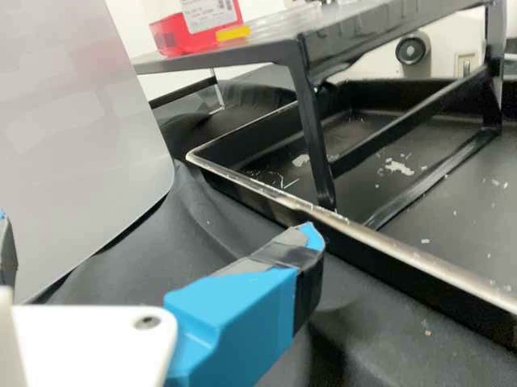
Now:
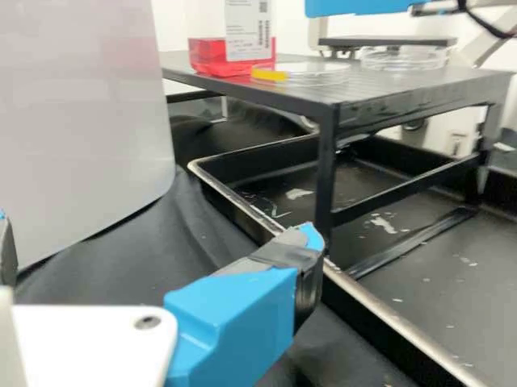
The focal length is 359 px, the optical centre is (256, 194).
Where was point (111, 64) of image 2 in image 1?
[76, 70]
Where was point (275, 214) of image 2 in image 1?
[283, 185]
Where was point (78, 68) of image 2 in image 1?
[43, 80]
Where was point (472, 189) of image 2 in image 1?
[488, 107]
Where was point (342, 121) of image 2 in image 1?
[312, 53]
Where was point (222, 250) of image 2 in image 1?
[231, 233]
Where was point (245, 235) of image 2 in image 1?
[254, 212]
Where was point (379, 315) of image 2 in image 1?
[399, 257]
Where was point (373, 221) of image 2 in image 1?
[387, 167]
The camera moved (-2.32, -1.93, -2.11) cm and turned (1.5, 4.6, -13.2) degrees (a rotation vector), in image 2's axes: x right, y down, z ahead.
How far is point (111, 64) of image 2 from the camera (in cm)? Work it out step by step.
In image 1: (76, 70)
Lens distortion: small
With the camera's turn undone = (76, 70) rotated by (-1.5, -4.6, 13.2) degrees = (74, 33)
Disparity in x = 74 - 111 = -37 px
Pixels from centre = 74 - 256 = -182 px
Depth = (focal length · move right - pixels from centre · move ahead) / disparity = (359 · (-2.32) - (-182) · (-2.11)) / (-37) = (-832.88 - 384.02) / (-37) = -1216.9 / (-37) = 32.9 cm
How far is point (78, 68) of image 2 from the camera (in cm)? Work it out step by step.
In image 1: (43, 80)
Lens distortion: small
With the camera's turn undone = (43, 80) rotated by (-1.5, -4.6, 13.2) degrees = (37, 34)
Disparity in x = 37 - 78 = -41 px
Pixels from centre = 37 - 256 = -219 px
Depth = (focal length · move right - pixels from centre · move ahead) / disparity = (359 · (-2.32) - (-219) · (-2.11)) / (-41) = (-832.88 - 462.09) / (-41) = -1294.97 / (-41) = 31.6 cm
